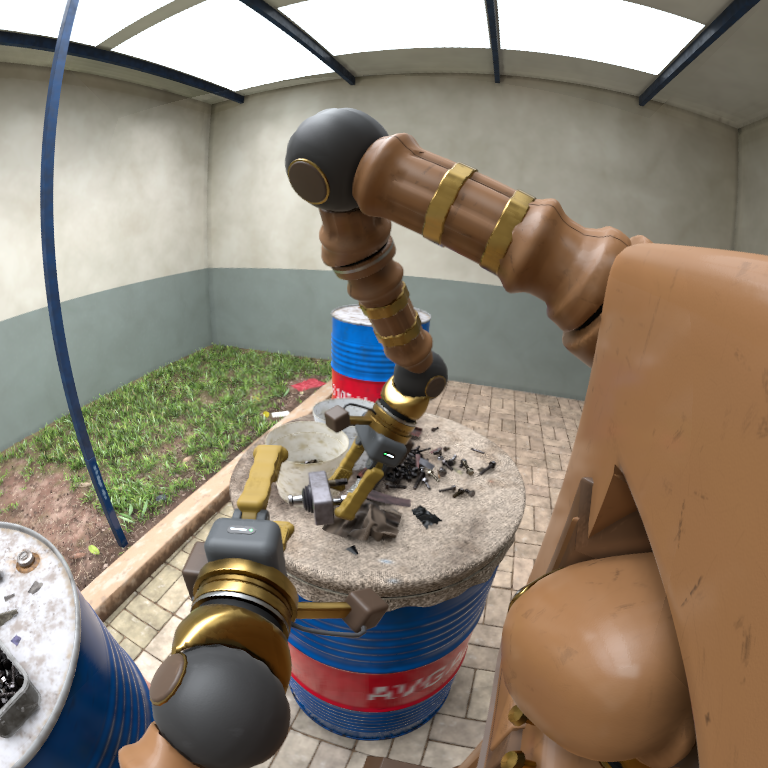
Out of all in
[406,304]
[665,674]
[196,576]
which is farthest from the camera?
[406,304]

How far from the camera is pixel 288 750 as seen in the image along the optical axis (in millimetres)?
803

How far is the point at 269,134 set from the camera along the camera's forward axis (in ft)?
10.891

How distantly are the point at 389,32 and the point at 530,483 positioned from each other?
320.7 cm

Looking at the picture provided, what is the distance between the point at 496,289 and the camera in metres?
3.292

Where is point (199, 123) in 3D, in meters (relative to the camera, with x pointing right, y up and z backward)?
(-1.997, 2.820, -3.276)

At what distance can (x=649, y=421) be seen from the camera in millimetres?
108

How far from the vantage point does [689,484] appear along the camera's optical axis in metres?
0.075

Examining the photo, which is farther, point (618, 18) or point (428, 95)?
point (428, 95)

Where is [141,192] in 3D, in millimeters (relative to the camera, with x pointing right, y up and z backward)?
(-2262, 1786, -2879)

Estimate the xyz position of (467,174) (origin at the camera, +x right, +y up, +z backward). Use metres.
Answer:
(0.060, 0.150, -0.250)

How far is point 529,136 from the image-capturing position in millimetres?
2717

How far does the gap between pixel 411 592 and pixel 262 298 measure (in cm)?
390.6

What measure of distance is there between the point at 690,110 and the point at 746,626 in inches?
163.11

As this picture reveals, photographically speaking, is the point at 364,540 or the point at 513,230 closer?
the point at 513,230

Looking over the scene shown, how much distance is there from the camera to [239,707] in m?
0.123

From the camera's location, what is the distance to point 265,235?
3734mm

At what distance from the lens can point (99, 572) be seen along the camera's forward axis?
129.3cm

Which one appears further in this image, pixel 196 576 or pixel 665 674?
pixel 196 576

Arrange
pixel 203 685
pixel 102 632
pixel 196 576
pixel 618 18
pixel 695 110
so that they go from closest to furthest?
1. pixel 203 685
2. pixel 196 576
3. pixel 102 632
4. pixel 618 18
5. pixel 695 110

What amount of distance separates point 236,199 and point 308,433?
3.856 meters

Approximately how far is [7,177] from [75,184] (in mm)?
649

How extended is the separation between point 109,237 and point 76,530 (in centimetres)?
249.7
